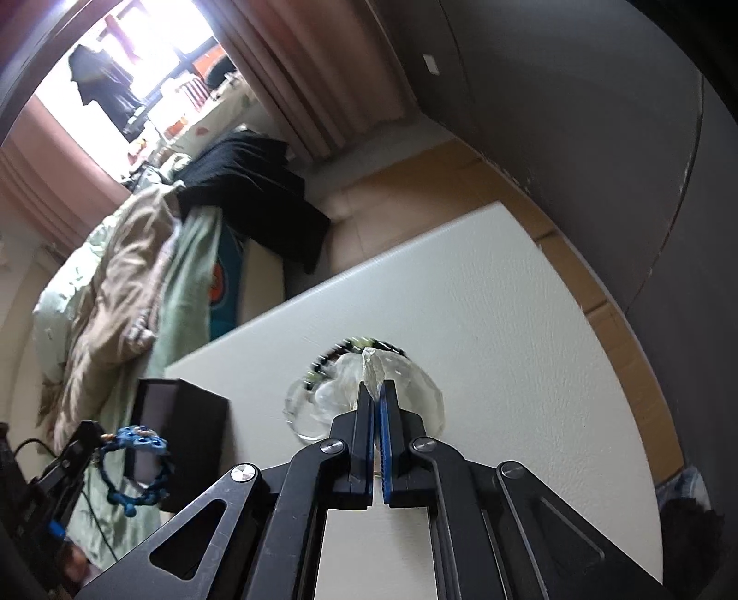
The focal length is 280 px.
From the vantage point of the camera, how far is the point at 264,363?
236 millimetres

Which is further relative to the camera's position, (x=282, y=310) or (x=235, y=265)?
(x=235, y=265)

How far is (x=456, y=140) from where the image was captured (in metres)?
1.020

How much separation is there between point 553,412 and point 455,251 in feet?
0.439

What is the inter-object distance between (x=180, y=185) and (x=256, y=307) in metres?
0.419

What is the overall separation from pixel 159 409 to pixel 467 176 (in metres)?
1.058

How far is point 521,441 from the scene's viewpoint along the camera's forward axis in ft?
0.426

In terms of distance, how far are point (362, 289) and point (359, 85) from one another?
1378 mm

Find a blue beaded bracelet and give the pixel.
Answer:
(136, 466)

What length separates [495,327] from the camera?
0.548 ft

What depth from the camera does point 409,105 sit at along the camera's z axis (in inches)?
47.00

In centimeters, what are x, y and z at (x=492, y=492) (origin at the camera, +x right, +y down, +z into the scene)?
(3.4, 5.0, 6.5)

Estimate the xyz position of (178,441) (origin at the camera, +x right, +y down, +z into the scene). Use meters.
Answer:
(-0.155, 0.098, 0.172)

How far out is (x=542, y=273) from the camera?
16.6cm

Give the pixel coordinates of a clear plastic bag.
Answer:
[369, 369]

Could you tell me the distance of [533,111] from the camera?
0.458m

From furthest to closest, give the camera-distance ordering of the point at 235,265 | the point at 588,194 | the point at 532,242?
1. the point at 235,265
2. the point at 588,194
3. the point at 532,242

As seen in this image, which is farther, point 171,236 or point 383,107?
point 383,107

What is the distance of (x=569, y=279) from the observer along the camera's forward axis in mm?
578
